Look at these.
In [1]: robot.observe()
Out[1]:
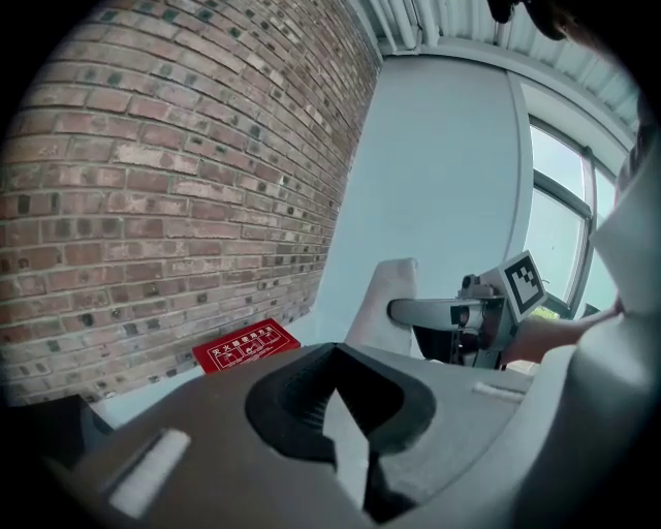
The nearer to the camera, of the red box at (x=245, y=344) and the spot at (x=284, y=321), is the red box at (x=245, y=344).
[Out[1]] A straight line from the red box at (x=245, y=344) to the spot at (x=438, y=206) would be 115.6 cm long.
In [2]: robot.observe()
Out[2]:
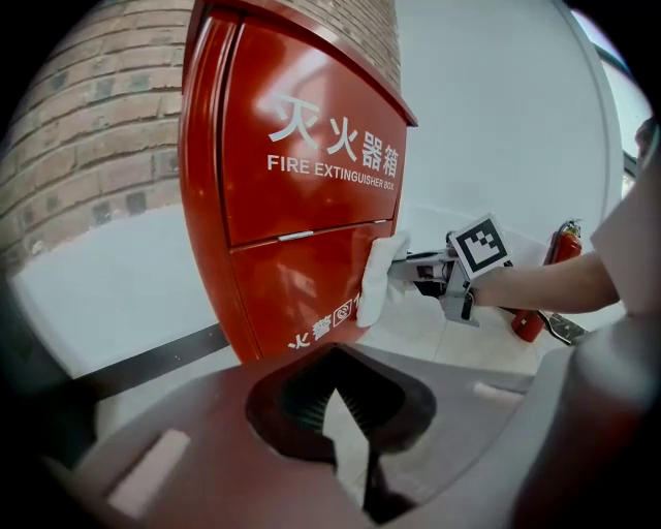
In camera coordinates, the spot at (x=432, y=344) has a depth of 38.4 cm.
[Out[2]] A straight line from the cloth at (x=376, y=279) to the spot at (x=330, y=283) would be 9.8 cm long.
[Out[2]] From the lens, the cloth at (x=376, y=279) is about 26.4 cm away.
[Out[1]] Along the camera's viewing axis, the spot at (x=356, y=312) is 104.8 cm out.
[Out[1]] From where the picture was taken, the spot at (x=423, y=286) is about 83.8 cm away.
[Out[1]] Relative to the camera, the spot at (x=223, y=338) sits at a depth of 46.8 cm.
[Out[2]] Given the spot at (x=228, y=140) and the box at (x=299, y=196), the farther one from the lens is the box at (x=299, y=196).
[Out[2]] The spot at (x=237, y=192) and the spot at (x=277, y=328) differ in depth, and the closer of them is the spot at (x=237, y=192).
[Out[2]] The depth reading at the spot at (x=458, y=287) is 17.8 cm.
